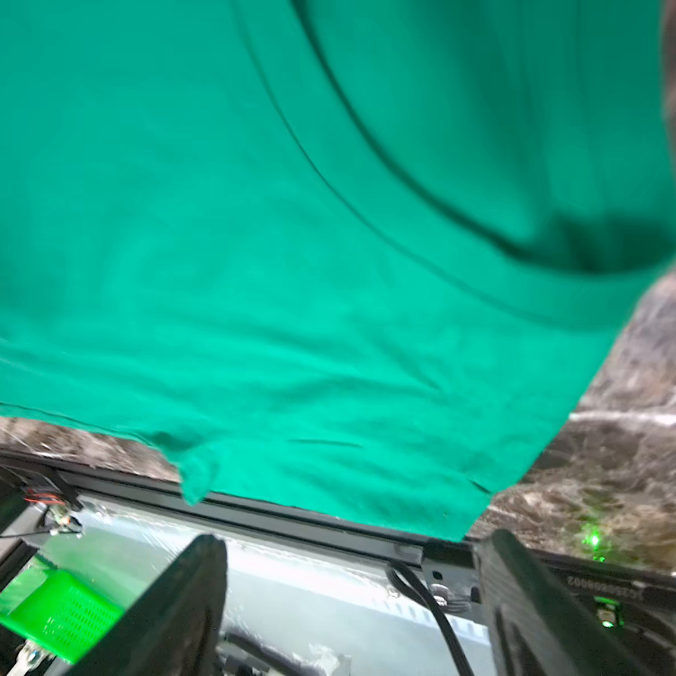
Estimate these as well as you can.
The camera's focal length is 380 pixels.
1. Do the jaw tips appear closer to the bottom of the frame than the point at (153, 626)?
No.
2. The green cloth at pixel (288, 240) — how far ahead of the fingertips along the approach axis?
83 mm.
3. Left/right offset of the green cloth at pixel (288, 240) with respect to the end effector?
26 mm left.
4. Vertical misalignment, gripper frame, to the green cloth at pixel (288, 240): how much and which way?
53 mm up.
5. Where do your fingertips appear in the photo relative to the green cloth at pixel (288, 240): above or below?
Below.
